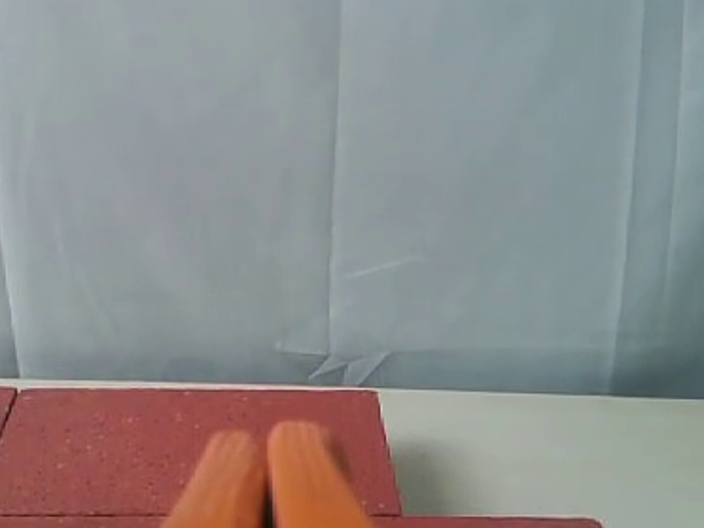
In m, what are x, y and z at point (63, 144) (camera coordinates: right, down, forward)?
(-0.205, -0.085, 0.648)

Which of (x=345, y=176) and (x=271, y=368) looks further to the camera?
(x=271, y=368)

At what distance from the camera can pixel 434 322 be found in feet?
2.41

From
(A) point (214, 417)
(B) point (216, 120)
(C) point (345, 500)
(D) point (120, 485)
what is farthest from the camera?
(B) point (216, 120)

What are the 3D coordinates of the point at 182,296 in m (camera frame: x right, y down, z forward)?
(-0.130, 0.025, 0.710)

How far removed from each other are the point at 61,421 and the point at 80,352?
16.3 cm

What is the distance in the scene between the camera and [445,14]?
2.046 feet

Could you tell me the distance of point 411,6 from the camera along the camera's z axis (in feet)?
2.03

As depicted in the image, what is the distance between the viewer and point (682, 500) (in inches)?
24.88

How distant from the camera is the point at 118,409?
23.02 inches

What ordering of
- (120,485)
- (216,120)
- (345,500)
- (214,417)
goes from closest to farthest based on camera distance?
(345,500)
(120,485)
(214,417)
(216,120)

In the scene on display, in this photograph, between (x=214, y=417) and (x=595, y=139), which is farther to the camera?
(x=595, y=139)

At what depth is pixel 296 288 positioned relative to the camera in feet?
2.34

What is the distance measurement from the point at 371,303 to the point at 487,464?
0.494 ft

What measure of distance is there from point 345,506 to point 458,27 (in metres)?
0.57

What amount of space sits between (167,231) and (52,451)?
0.20m

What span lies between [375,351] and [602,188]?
210 mm

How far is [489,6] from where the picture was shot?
24.53 inches

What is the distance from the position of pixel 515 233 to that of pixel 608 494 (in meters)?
0.19

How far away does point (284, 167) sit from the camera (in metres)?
0.67

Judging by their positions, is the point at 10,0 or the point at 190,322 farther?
the point at 190,322

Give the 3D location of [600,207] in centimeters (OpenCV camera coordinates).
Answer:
(18.0, -4.2, 69.8)

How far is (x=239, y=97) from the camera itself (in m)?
0.64
